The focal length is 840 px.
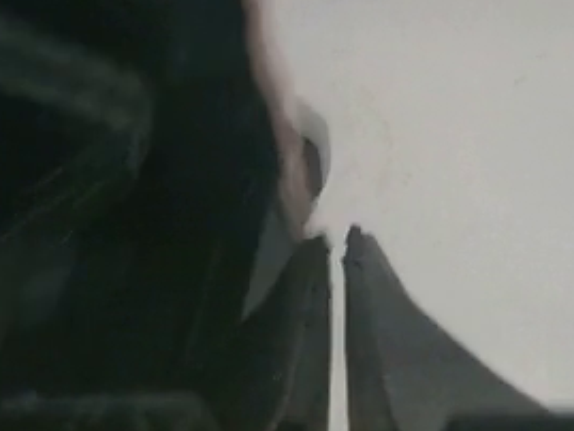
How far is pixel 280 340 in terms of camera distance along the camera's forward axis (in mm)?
98

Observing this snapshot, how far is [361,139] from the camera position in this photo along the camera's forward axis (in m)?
0.371

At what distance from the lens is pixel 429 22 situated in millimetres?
385

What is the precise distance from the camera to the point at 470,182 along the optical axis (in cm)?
36.8

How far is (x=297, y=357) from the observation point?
0.306 ft

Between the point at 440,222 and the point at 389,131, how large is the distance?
4.7 cm

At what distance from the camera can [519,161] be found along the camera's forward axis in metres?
0.371

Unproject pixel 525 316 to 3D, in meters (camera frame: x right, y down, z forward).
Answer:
(0.103, 0.043, 0.356)

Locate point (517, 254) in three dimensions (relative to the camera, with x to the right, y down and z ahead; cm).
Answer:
(10.1, 1.7, 36.2)

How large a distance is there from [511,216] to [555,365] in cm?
6.7

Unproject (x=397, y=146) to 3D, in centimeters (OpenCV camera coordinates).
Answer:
(5.0, -3.1, 37.1)

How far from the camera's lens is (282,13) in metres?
0.383

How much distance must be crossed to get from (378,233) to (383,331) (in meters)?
0.263

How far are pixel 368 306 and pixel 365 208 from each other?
255 mm

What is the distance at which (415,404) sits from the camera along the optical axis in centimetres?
7.8

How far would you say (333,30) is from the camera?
38.2 centimetres
